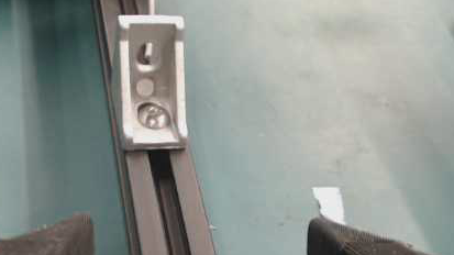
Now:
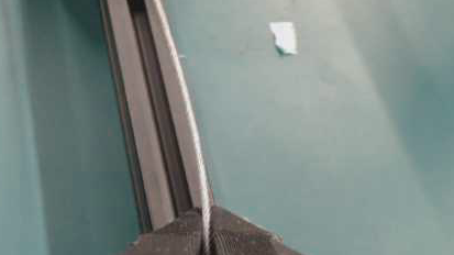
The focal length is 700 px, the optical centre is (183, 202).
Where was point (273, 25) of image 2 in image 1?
[316, 191]
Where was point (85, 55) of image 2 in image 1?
[98, 224]
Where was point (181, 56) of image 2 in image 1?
[212, 228]
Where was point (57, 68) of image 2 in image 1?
hidden
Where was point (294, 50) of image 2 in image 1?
[341, 219]
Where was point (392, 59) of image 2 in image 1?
out of view
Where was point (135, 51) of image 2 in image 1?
[160, 229]
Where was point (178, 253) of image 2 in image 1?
moved
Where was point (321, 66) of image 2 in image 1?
hidden
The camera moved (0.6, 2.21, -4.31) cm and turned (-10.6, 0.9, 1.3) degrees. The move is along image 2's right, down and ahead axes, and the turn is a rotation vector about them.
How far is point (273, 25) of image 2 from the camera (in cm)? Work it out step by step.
Match in image 1: (316, 191)
Lens distortion: small
Corrected for the turn = (316, 191) rotated by (10.6, -0.9, -1.3) degrees = (305, 57)
Parallax in x = 305 - 273 = 32 px
Pixels from centre = 305 - 183 = 122 px
Depth = (focal length · move right - pixels from centre · move ahead) / parallax = (700 · 0.6 - 122 · (-4.31)) / 32 = (420 - (-525.82)) / 32 = 945.82 / 32 = 29.6 cm
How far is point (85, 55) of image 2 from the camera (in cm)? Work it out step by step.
Match in image 1: (98, 224)
Lens distortion: small
Corrected for the turn = (98, 224) rotated by (10.6, -0.9, -1.3) degrees = (85, 96)
Parallax in y = 96 - 55 = 41 px
Pixels from centre = 96 - 202 = -106 px
Depth = (focal length · move down - pixels from centre · move ahead) / parallax = (700 · 2.21 - (-106) · (-4.31)) / 41 = (1547 - 456.86) / 41 = 1090.14 / 41 = 26.6 cm
